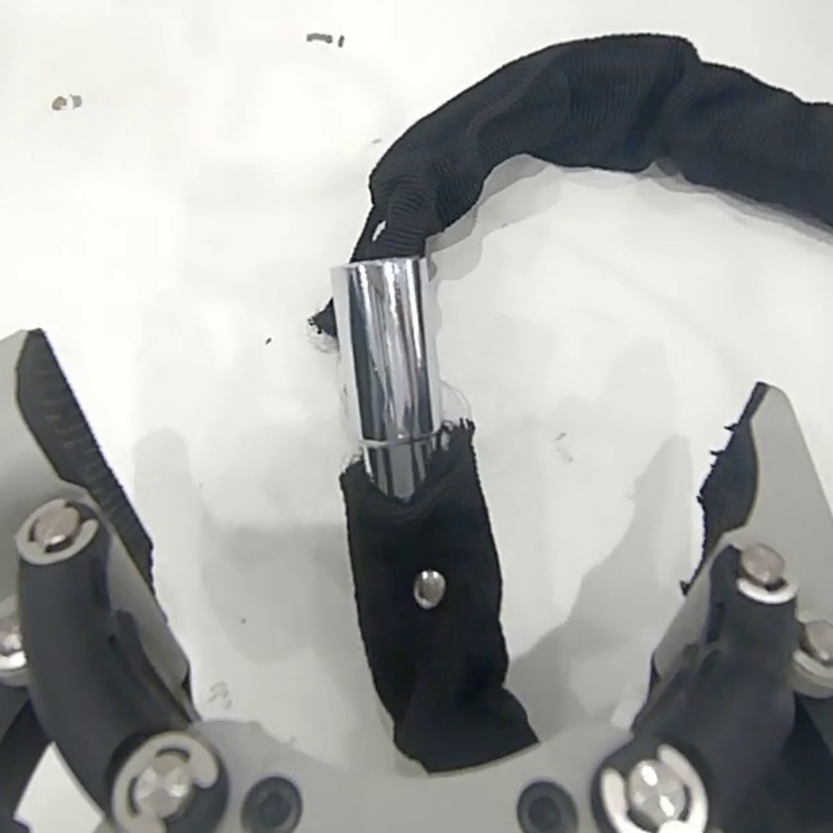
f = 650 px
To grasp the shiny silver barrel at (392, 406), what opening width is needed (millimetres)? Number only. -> 18
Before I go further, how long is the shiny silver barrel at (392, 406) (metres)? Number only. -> 0.043
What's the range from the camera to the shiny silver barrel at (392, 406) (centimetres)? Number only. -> 11.8
